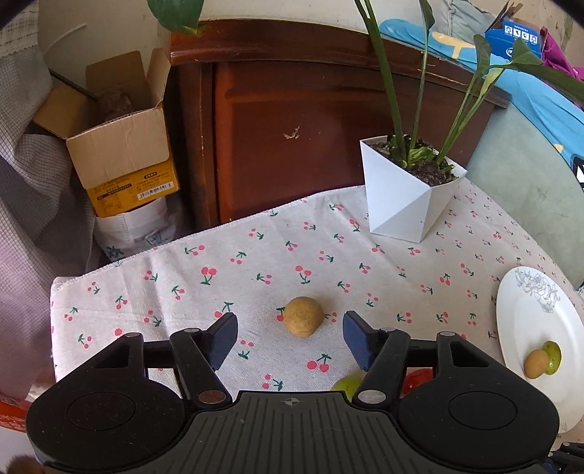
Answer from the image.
Measured from the camera, the white faceted plant pot at (402, 197) is 0.222 metres away.
Out of the dark wooden cabinet at (310, 128) and the lone tan fruit at (303, 321), the one further from the camera is the dark wooden cabinet.
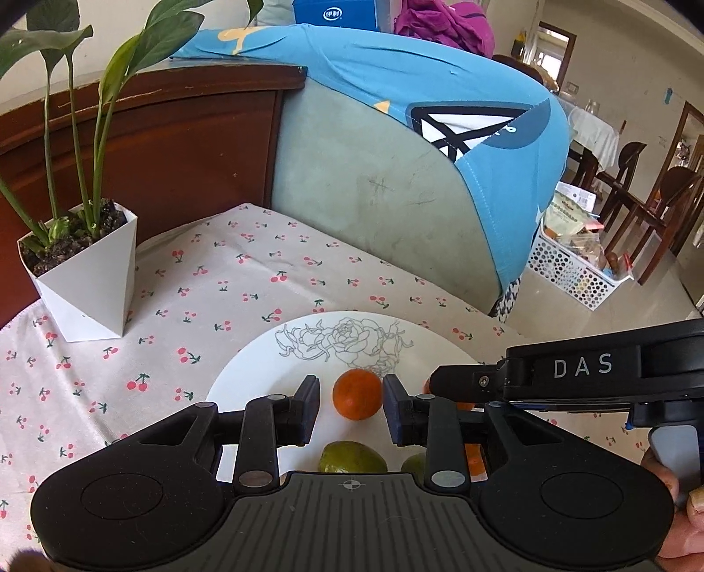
Measured from the camera, the white rose-patterned plate at (263, 365) is 0.205 metres away.
Out of point (526, 432) and point (441, 527), the one further from the camera is point (526, 432).
